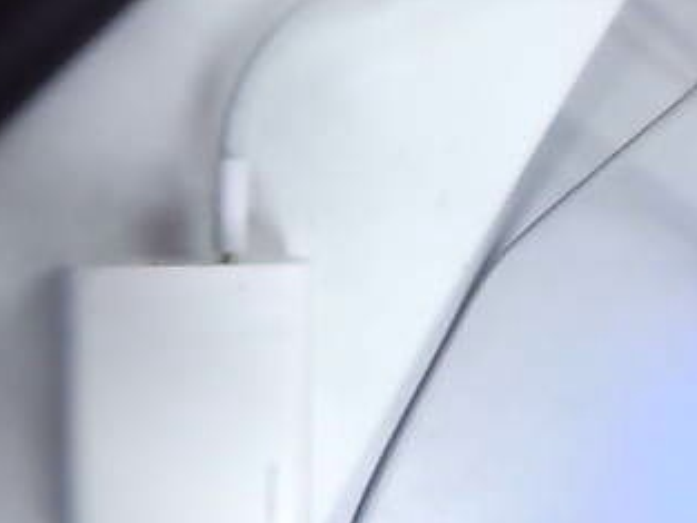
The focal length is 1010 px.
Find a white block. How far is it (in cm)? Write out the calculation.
Location: (192, 448)
Edge pixels: (63, 458), (308, 458)
Apparent size = 308 - 63 = 245 px
True size ≈ 4.3 cm
Distance = focal length * true size / apparent size = 1010 * 4.3 / 245 = 17.7 cm
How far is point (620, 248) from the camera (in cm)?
27.4
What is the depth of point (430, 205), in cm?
20.8
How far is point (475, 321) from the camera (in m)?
0.265
